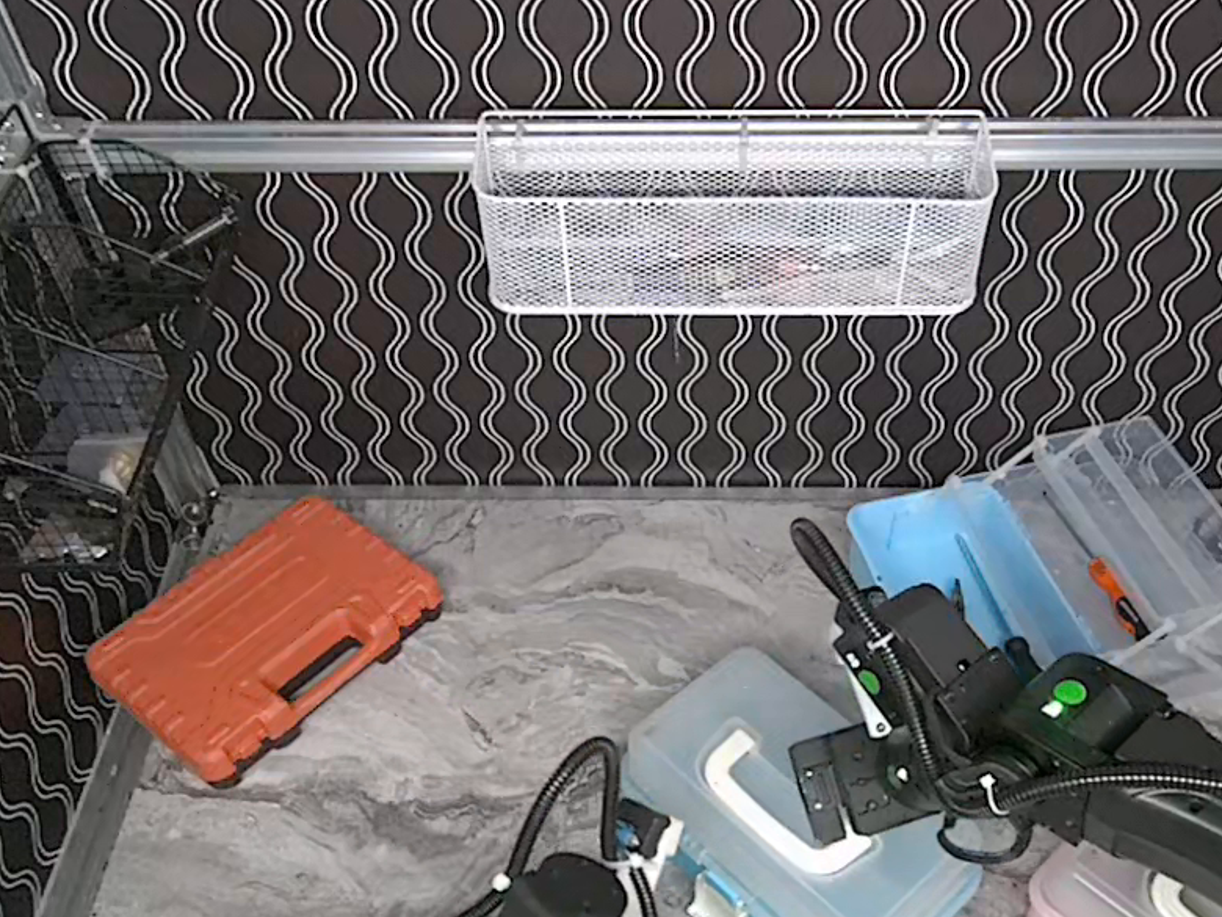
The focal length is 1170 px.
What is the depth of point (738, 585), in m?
1.158
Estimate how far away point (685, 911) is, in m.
0.929
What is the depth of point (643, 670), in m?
1.086
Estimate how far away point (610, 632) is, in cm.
111.4
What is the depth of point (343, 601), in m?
1.067
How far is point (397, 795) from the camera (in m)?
1.002
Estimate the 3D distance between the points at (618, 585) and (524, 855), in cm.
51.9
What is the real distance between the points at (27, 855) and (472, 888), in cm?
38.0
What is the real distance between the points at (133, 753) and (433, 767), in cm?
26.8
